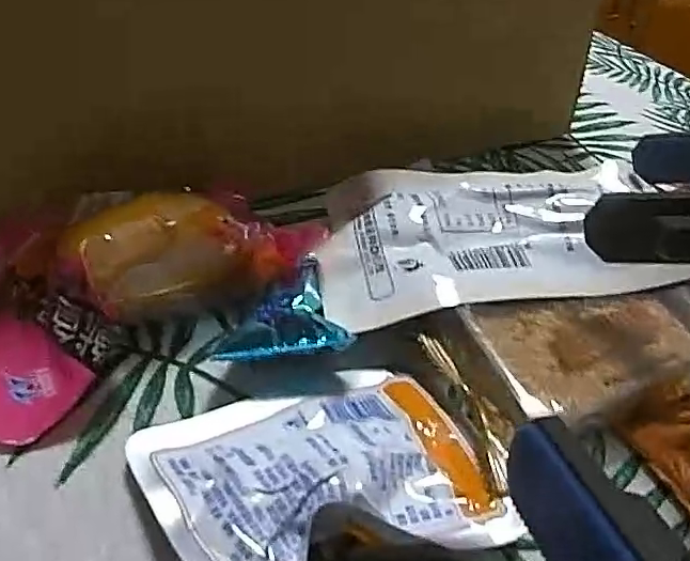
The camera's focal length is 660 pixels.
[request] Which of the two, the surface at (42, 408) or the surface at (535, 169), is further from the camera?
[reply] The surface at (535, 169).
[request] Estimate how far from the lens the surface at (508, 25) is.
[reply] Roughly 0.250 m.
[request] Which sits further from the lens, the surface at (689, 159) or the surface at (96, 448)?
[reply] The surface at (689, 159).
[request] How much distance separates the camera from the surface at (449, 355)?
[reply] Roughly 0.174 m.
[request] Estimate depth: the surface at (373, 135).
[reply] Roughly 0.251 m.
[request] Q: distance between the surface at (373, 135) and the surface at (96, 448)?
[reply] Roughly 0.157 m.
